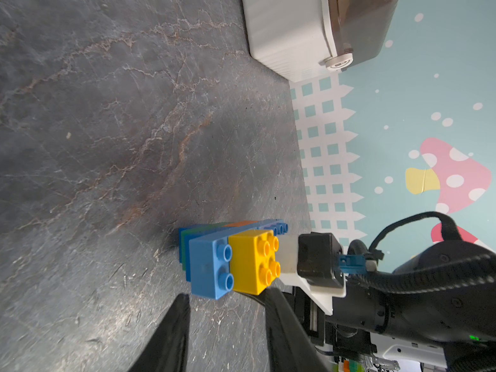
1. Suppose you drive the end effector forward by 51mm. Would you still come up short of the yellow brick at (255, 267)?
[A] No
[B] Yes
[A]
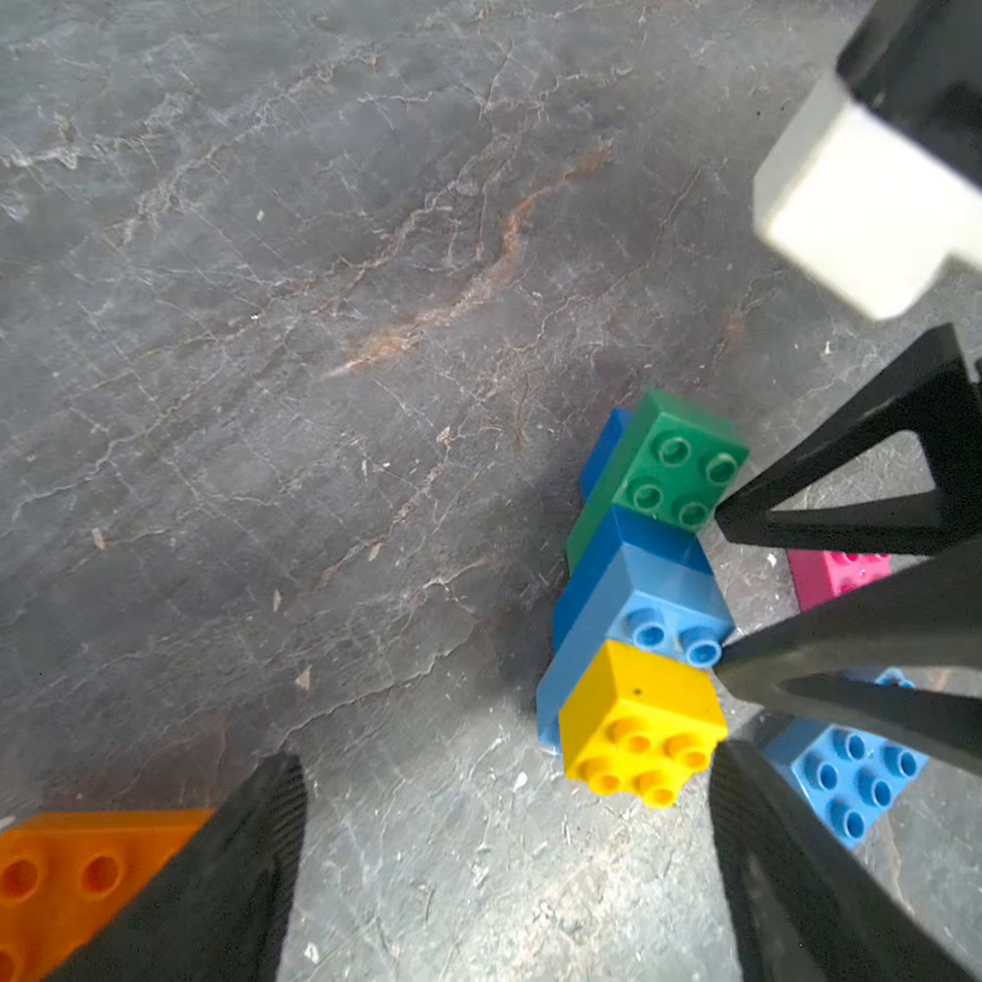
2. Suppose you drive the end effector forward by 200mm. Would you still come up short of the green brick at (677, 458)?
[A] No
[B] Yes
[A]
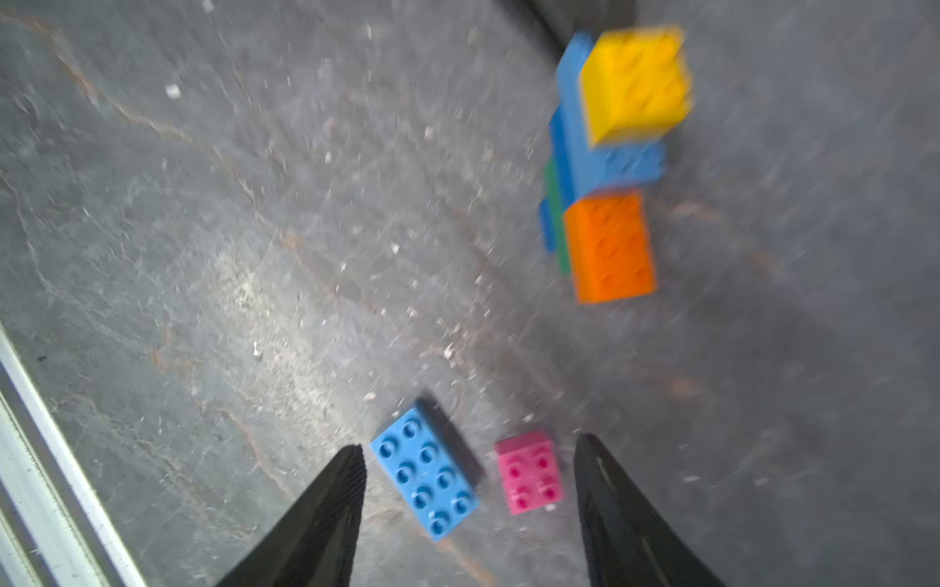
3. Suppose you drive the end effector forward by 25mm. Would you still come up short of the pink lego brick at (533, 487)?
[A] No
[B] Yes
[B]
